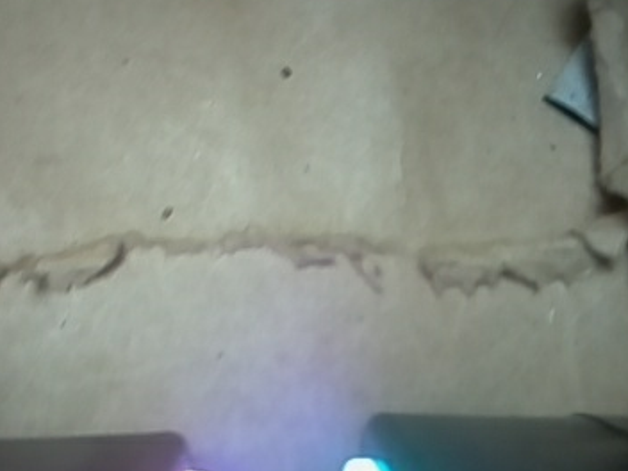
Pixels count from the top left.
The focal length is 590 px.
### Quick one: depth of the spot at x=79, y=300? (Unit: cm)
About 6.8 centimeters.

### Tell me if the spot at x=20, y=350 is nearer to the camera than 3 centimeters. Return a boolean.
False

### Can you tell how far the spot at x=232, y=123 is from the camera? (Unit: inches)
About 3.0 inches.

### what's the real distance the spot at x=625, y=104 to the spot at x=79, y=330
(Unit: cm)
About 7.2 centimeters.

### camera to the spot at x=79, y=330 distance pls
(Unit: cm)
About 6.8 centimeters.

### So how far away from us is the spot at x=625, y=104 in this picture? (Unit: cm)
About 7.6 centimeters.

